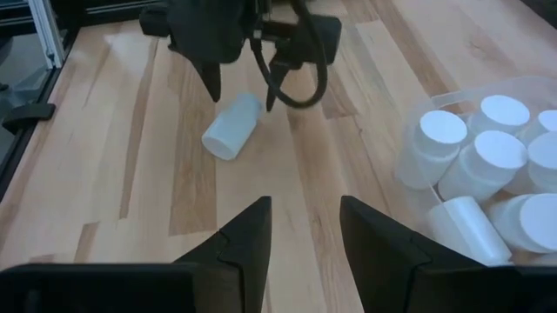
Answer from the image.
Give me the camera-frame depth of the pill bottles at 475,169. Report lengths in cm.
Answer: 21.7 cm
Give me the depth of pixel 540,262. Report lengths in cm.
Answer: 19.4 cm
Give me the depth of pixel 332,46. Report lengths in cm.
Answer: 23.3 cm
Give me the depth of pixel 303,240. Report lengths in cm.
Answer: 25.6 cm
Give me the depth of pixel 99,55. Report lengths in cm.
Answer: 43.8 cm
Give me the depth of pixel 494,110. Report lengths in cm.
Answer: 23.1 cm
